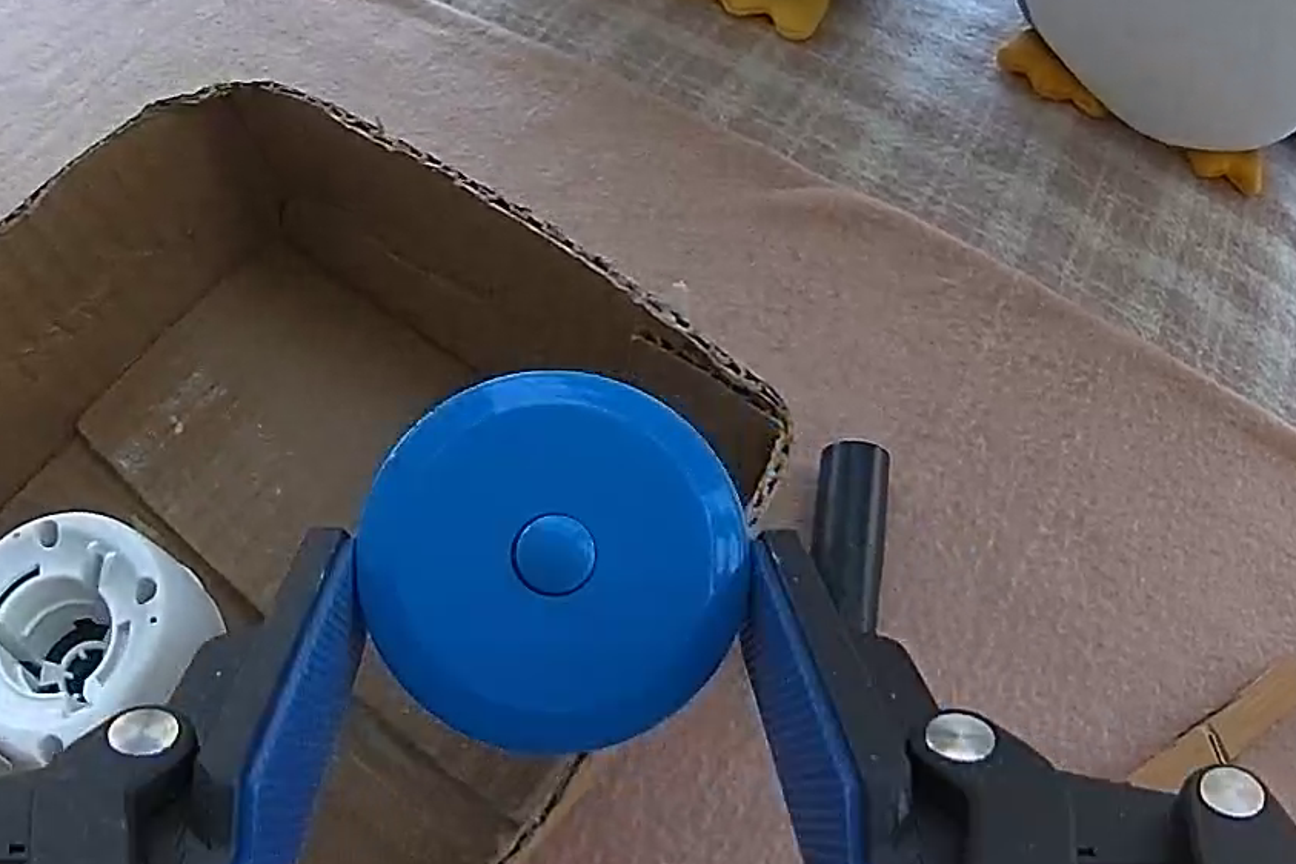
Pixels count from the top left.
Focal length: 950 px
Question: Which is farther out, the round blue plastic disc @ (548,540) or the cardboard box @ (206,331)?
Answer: The cardboard box

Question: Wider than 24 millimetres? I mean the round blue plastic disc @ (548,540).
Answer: Yes

